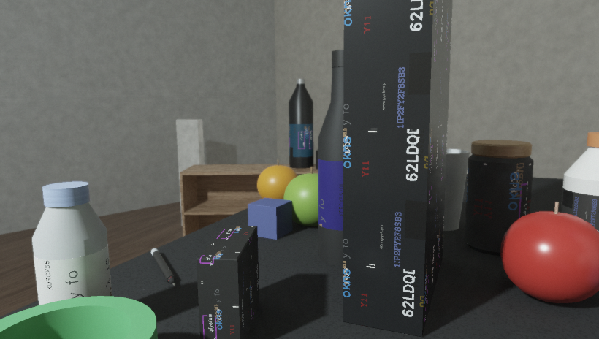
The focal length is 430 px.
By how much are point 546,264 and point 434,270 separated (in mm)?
91

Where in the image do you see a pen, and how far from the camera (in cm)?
[163, 267], 45.4 cm

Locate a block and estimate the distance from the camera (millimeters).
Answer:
[271, 217], 564 millimeters

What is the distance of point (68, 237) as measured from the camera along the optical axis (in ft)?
0.987

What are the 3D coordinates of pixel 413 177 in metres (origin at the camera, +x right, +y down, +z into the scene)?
(0.083, 0.006, 0.313)

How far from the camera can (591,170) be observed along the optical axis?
423 mm

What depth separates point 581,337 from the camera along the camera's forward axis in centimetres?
32.7

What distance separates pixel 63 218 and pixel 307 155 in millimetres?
1242

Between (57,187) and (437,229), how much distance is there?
32.0 centimetres

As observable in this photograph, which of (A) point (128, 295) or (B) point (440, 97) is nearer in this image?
(B) point (440, 97)

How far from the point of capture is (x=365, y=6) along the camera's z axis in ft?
1.012

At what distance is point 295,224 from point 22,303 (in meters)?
2.016

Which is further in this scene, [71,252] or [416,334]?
[416,334]

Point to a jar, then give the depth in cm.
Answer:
(496,191), 48.5 cm

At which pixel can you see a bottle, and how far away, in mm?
(70, 246), 301 mm

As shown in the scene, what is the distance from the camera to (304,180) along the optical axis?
601 mm

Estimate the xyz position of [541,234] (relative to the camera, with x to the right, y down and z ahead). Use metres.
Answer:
(0.203, 0.054, 0.363)

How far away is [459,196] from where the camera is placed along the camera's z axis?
59.0cm

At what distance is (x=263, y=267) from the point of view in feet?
1.550

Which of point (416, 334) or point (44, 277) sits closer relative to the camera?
point (44, 277)

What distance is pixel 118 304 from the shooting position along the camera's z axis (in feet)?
0.926
